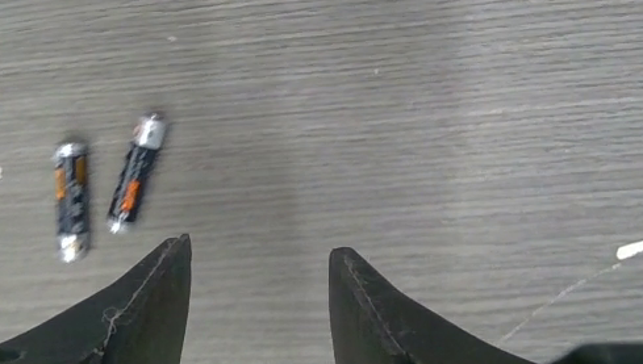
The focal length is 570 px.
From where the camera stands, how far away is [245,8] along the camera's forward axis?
0.625 ft

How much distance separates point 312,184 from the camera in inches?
7.91

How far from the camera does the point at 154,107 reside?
0.195 meters

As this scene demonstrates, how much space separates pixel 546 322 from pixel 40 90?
0.199 metres

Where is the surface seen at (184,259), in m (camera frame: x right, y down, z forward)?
(-0.034, 0.019, 0.138)

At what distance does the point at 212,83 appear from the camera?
19.4cm

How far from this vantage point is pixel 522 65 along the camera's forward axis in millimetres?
196

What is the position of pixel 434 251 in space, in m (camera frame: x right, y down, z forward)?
(0.039, 0.025, 0.206)

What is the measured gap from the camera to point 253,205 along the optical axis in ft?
0.661

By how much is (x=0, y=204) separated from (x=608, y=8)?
0.221 metres

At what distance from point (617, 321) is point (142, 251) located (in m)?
0.173

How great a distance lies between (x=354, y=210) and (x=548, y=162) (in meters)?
0.068

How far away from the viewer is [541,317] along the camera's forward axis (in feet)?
0.693

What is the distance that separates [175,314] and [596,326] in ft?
0.526

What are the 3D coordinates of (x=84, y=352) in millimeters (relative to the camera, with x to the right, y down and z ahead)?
(-32, 23, 73)

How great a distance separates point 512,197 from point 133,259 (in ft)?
0.449

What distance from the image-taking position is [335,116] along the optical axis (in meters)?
0.197

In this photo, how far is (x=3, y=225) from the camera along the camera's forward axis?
0.200 metres
